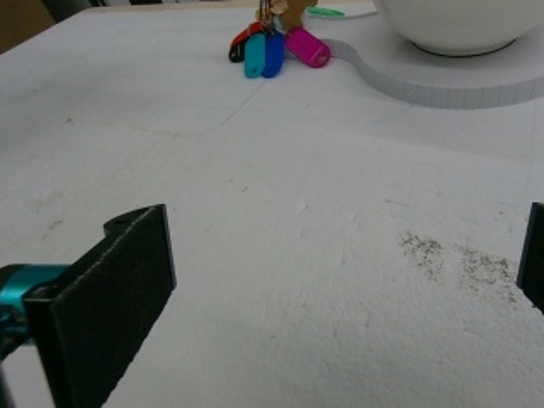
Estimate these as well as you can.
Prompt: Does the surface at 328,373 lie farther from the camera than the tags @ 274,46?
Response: nope

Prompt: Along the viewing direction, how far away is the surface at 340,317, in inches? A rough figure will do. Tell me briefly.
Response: Looking through the camera, the surface at 340,317 is about 6 in away.

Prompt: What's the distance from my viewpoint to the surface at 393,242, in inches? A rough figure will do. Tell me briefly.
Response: In camera coordinates, the surface at 393,242 has a depth of 7 in.

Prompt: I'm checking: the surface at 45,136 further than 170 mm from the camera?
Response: yep

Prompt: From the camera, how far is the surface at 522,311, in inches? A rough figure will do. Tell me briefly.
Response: Measured from the camera, the surface at 522,311 is 5 in away.

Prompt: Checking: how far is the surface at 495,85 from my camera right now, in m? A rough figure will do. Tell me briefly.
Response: In camera coordinates, the surface at 495,85 has a depth of 0.21 m.

